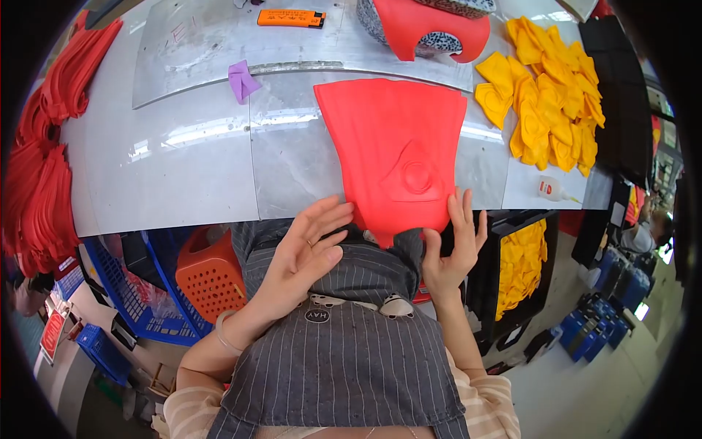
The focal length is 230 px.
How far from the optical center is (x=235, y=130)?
0.240m

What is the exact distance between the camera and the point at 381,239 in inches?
11.41

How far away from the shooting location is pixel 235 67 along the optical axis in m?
0.192

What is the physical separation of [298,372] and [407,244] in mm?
285

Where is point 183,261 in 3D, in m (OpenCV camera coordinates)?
(-0.598, 0.116, 0.652)

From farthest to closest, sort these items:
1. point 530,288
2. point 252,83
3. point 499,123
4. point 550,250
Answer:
1. point 530,288
2. point 550,250
3. point 499,123
4. point 252,83

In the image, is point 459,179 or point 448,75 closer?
point 448,75

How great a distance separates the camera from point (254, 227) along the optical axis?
1.161 feet

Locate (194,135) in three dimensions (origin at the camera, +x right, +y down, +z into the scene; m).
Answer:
(-0.204, -0.125, 0.230)

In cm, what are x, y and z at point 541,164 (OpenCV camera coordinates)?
(37.4, -12.5, 30.0)

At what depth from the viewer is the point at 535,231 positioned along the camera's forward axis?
23.98 inches

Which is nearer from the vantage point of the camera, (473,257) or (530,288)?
(473,257)

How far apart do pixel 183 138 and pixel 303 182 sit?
0.188 meters

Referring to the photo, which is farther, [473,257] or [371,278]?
[371,278]

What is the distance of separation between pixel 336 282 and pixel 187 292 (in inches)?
27.27

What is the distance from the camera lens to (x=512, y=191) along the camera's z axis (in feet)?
1.085

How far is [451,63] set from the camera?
0.219 meters

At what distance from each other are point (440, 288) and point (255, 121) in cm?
33.0

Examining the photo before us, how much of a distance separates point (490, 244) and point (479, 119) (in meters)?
0.486

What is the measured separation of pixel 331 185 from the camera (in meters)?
0.287

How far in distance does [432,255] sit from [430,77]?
9.27 inches

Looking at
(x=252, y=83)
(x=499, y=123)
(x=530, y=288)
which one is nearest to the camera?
(x=252, y=83)

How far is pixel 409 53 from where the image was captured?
174 millimetres
